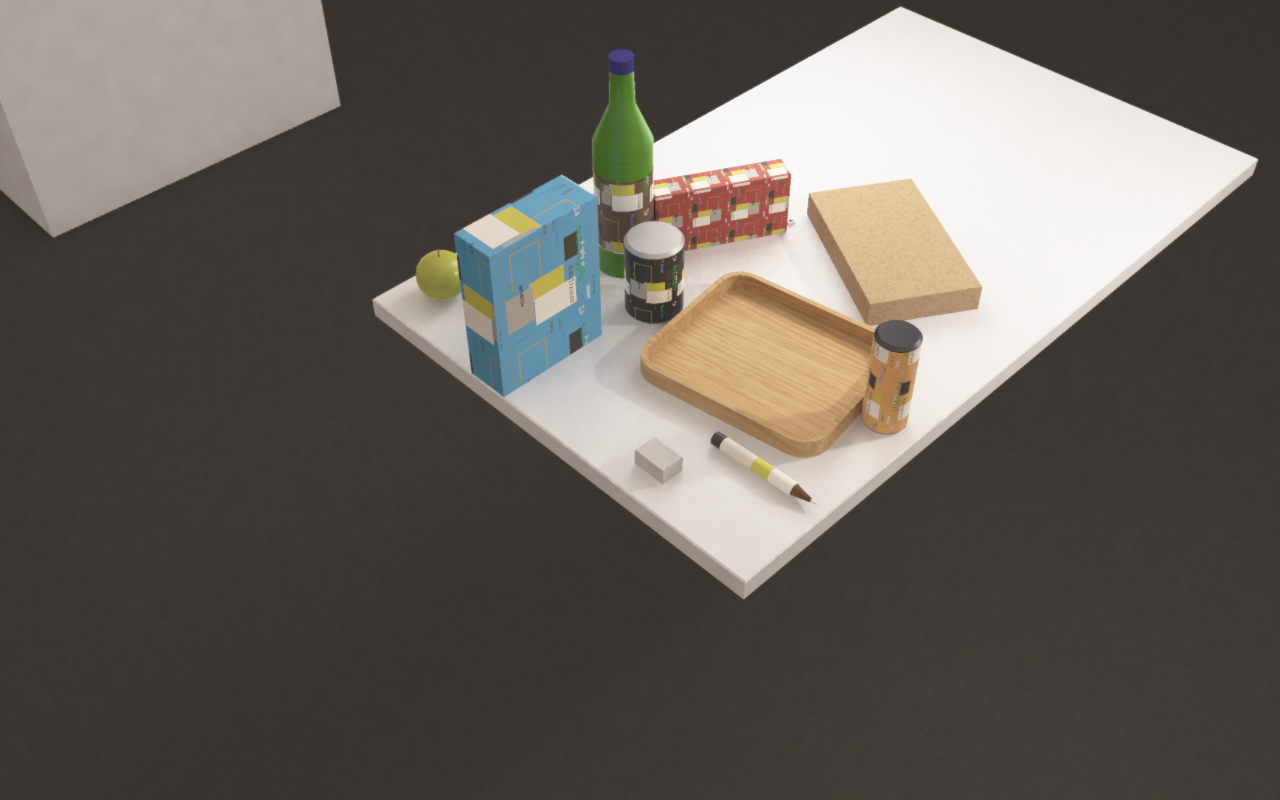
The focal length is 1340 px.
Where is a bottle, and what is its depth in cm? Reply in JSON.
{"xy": [621, 165], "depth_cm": 161.8}
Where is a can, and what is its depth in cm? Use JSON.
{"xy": [654, 272], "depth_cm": 161.1}
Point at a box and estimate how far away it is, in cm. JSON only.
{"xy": [892, 252], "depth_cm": 171.6}
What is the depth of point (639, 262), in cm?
160.7
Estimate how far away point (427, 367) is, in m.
2.579
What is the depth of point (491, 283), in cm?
146.0
